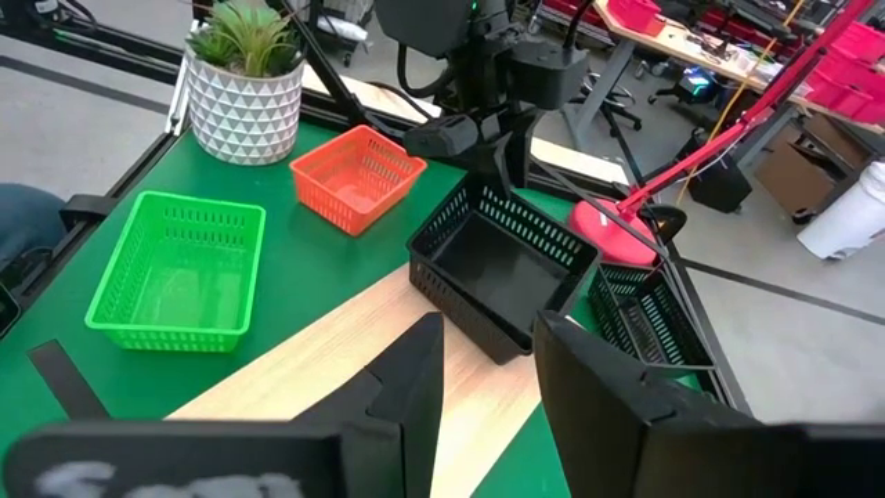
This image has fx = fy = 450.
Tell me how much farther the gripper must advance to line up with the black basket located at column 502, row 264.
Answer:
13.7 inches
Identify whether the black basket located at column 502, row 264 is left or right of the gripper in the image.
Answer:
right
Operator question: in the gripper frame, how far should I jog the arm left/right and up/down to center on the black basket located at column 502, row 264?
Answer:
2.0 inches to the right, 5.0 inches down
